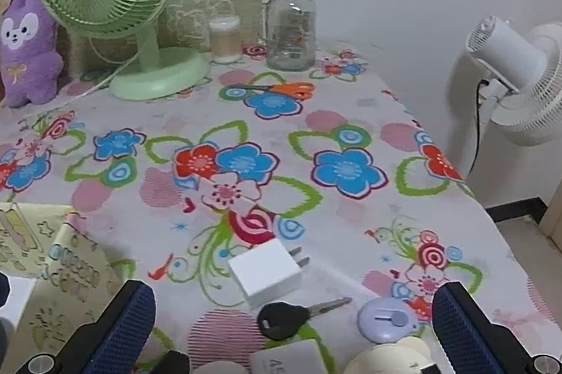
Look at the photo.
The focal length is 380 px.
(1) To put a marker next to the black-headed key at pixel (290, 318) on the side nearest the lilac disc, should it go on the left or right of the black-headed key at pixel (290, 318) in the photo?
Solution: Right.
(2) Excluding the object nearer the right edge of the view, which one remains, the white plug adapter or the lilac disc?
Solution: The white plug adapter.
